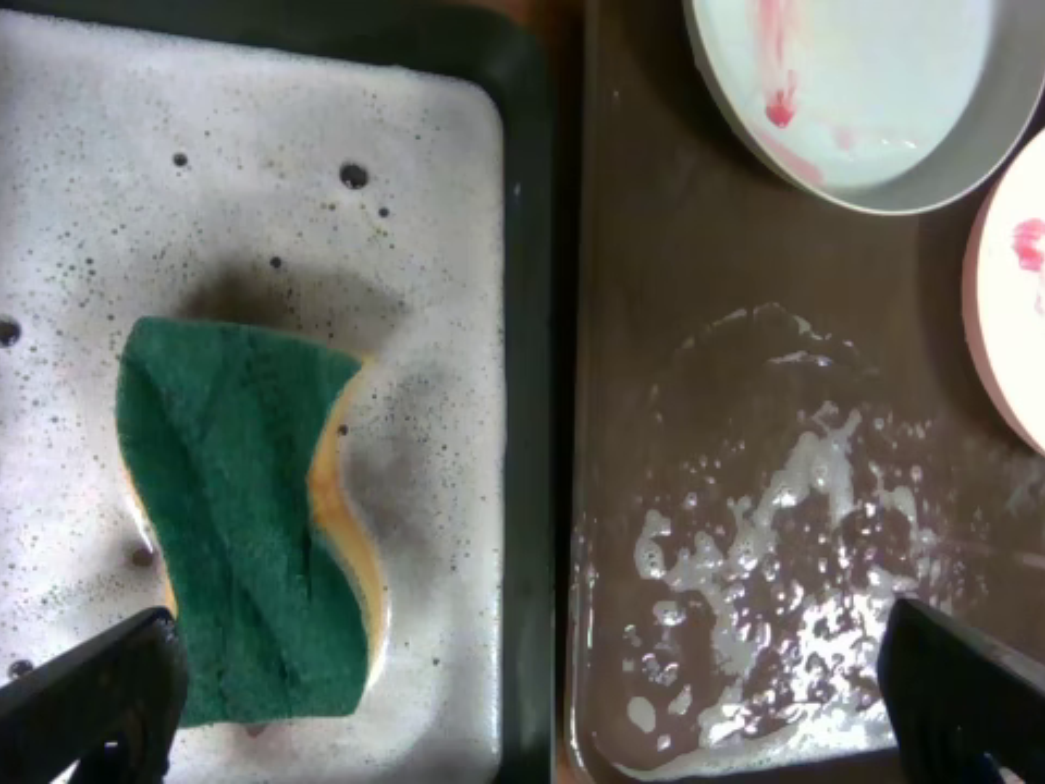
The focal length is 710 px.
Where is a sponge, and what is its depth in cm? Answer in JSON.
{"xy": [255, 512], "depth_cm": 20.3}
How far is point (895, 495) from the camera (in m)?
0.314
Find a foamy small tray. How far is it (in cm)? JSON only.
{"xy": [229, 88], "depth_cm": 23.3}
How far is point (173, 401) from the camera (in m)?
0.196
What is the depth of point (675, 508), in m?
0.279
